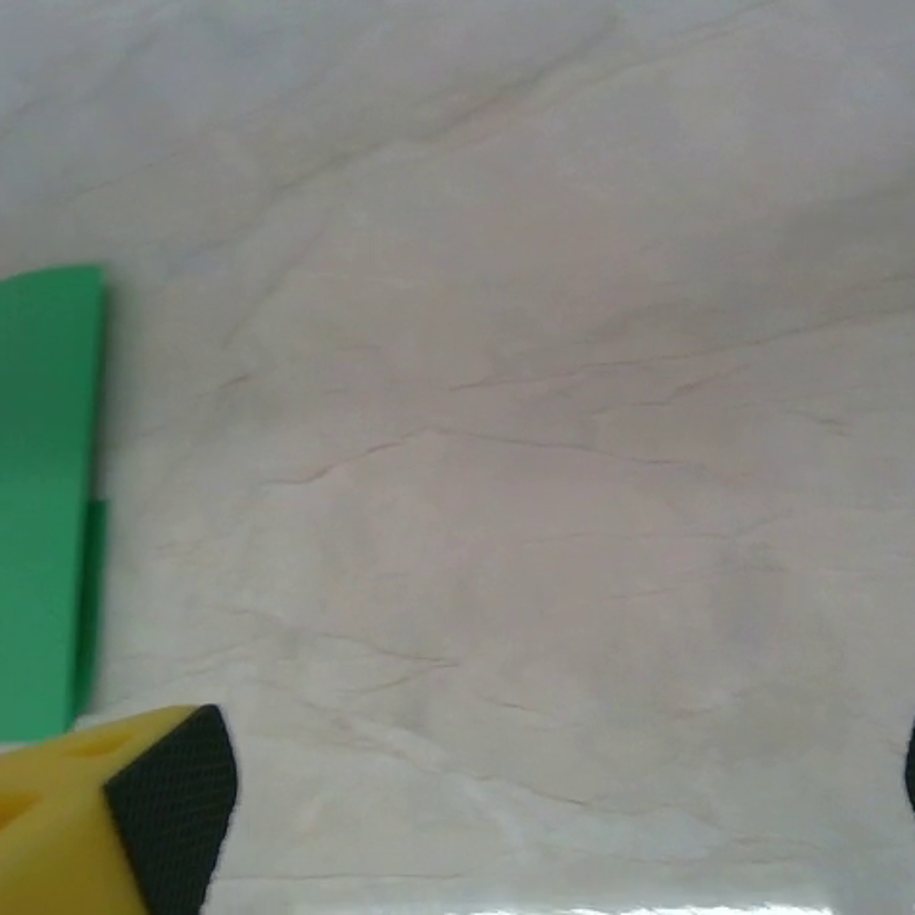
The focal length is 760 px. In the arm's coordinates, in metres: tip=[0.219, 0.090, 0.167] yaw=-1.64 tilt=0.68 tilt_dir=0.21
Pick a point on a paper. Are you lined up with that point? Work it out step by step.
Paper: pixel (27, 500)
Spot straight below the gripper: (675, 652)
Gap right in the picture ≈ -0.267 m
Gap up in the picture ≈ 0.061 m
Picture right, in the arm's axes = (cos(yaw), sin(yaw)) = (cos(-1.64), sin(-1.64)) = (-0.069, -0.998)
Picture up, in the arm's axes = (-sin(yaw), cos(yaw)) = (0.998, -0.069)
Move = gap right × picture right + gap up × picture up = -0.267 × (-0.069, -0.998) + 0.061 × (0.998, -0.069) = (0.079, 0.262) m
Goal = tip + move = (0.219, 0.090) + (0.079, 0.262) = (0.298, 0.352) m
Length of the move = √(0.079² + 0.262²) = 0.274 m
Lined up (within 0.02 m)? 0.274 ≥ 0.02, so no
